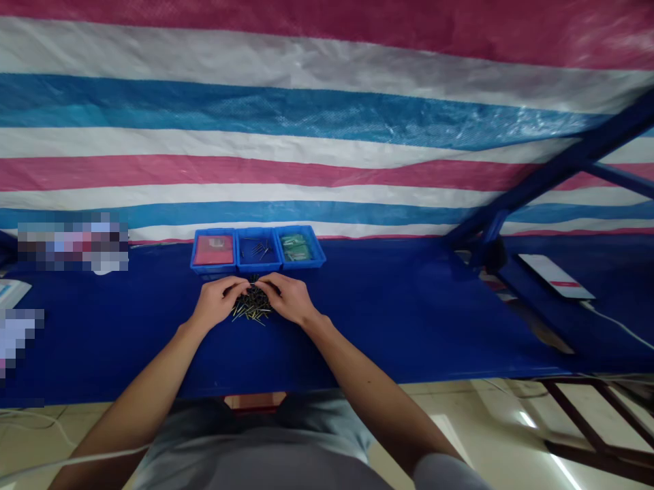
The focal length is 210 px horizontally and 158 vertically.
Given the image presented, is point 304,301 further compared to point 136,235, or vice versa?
point 136,235

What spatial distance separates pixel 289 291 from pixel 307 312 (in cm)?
5.8

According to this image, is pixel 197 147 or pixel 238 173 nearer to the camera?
pixel 197 147

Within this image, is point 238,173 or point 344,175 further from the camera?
point 344,175

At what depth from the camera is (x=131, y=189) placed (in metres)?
0.34

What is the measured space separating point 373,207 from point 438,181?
0.438 ft

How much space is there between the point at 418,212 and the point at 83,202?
2.377 feet

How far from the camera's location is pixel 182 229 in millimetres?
457

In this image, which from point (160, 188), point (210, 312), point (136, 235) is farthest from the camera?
point (136, 235)

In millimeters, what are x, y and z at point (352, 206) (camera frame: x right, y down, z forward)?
(55, -120, 543)

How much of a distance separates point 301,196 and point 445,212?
33.8 cm

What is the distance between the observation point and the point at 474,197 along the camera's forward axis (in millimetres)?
566

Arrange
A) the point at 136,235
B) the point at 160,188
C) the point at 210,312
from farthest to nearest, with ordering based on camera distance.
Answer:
1. the point at 136,235
2. the point at 160,188
3. the point at 210,312

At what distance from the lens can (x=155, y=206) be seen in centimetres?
38.5

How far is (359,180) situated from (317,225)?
165 millimetres

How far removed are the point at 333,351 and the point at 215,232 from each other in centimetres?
39.9

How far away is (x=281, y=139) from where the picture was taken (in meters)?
0.35

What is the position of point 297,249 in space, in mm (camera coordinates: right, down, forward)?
(-70, 14, 513)

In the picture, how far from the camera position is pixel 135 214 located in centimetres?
37.4

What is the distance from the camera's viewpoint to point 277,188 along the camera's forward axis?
0.46 metres

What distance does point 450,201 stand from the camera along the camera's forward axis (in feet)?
1.88

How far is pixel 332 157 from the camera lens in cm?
39.3

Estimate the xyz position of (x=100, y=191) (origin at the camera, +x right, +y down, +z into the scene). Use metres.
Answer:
(-0.432, -0.139, 0.309)
